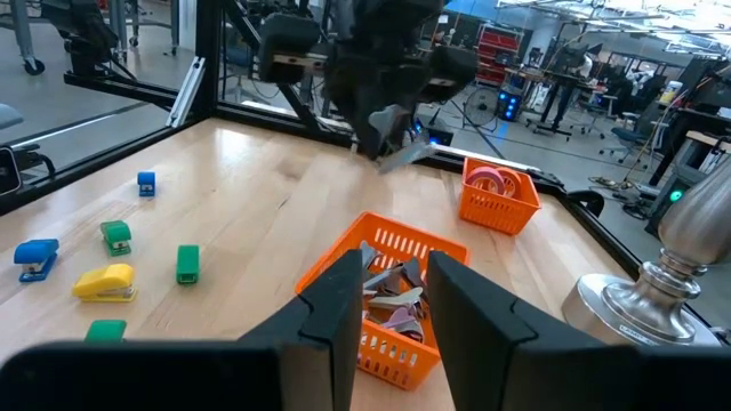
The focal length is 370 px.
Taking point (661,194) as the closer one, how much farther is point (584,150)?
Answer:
56 centimetres
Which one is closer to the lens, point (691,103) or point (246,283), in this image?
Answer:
point (246,283)
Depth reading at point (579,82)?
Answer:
384 centimetres
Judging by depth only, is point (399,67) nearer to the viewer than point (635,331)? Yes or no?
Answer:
yes
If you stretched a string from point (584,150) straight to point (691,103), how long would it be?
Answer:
96 centimetres
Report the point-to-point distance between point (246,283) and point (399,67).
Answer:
23 centimetres
